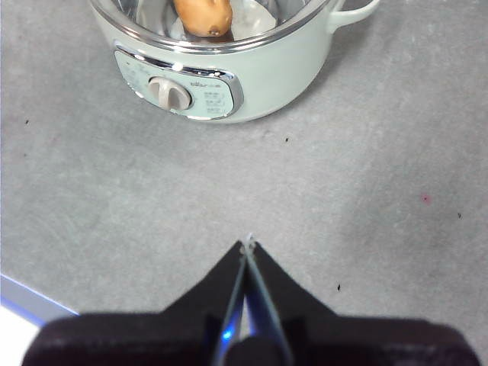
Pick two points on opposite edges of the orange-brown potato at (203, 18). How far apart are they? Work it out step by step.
Actual size ~ 5.1 cm
Edges: (180, 18), (231, 18)
Apparent size = 231 - 180 = 51 px
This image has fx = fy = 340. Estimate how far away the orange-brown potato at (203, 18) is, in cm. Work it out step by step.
Depth = focal length * actual size / apparent size = 340 * 5.1 / 51 = 34.0 cm
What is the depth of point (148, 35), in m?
0.276
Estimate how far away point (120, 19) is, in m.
0.284
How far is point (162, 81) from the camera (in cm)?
29.9
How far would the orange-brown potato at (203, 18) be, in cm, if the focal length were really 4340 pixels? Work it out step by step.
Depth = focal length * actual size / apparent size = 4340 * 5.1 / 51 = 434.0 cm
